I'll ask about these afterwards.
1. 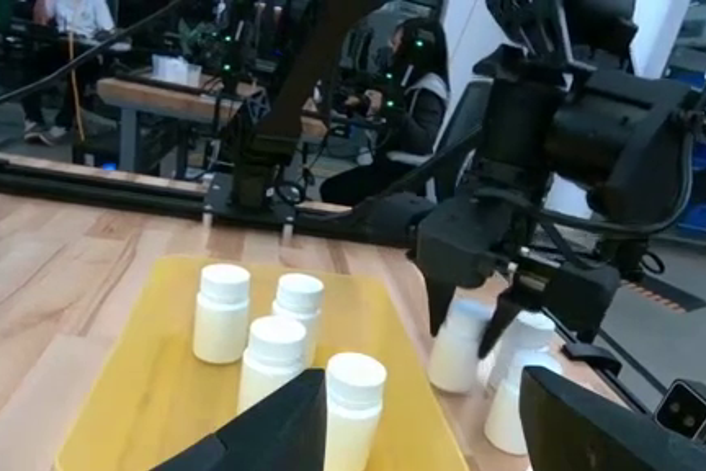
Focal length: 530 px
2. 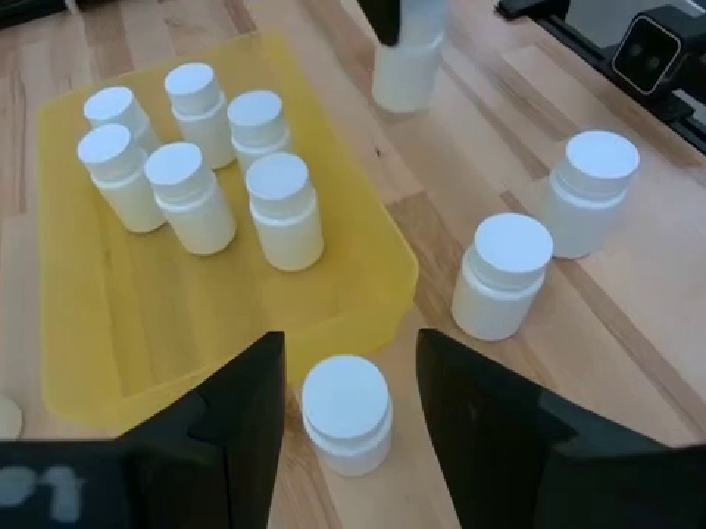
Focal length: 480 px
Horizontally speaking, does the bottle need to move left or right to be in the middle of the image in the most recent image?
left

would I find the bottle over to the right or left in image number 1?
left

